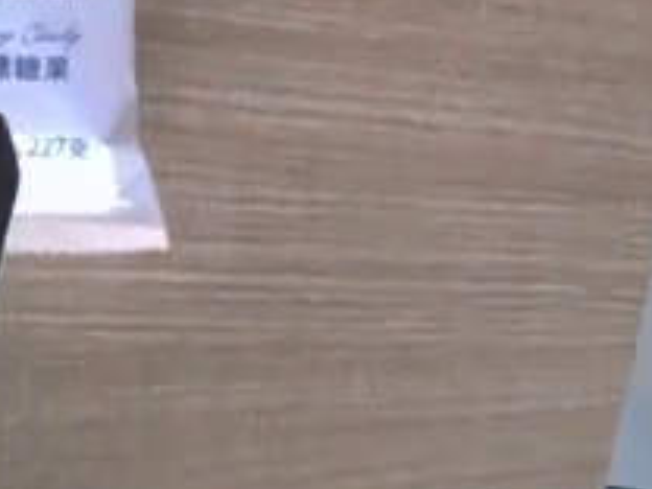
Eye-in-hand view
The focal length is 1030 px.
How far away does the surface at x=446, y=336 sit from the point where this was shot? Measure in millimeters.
The surface at x=446, y=336 has a depth from the camera of 296mm.
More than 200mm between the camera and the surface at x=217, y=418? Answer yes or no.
Yes.
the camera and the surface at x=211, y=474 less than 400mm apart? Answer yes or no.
Yes.
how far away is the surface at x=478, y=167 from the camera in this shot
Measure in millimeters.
Relative to the camera, the surface at x=478, y=167 sits at a depth of 282mm.
